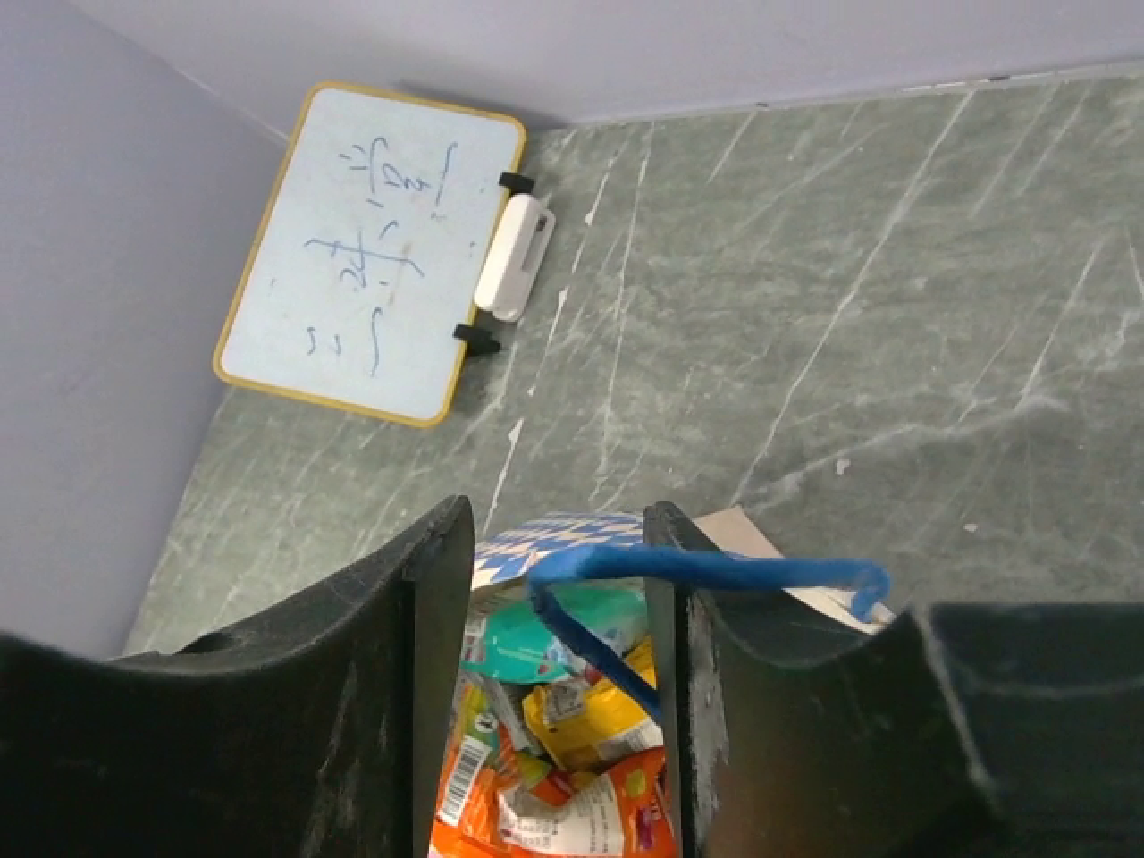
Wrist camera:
Q1. Estimate the scribbled white board at (374, 252)'s real width, not how big it looks in the image. Use centimeters. A rough figure will do.
A1. 20cm.

Q2. Looking at this picture, how long is the white eraser at (512, 256), in centimeters? A rough figure will do.
A2. 11cm.

Q3. I'm wondering whether the white eraser at (512, 256) is less wide than 2cm. True or false?
A3. False.

Q4. checking depth order, the white eraser at (512, 256) or the grey marbled table at (857, 270) nearer the camera?
A4. The grey marbled table.

Q5. What's the depth to the scribbled white board at (374, 252), in centimeters? A rough figure will do.
A5. 62cm.

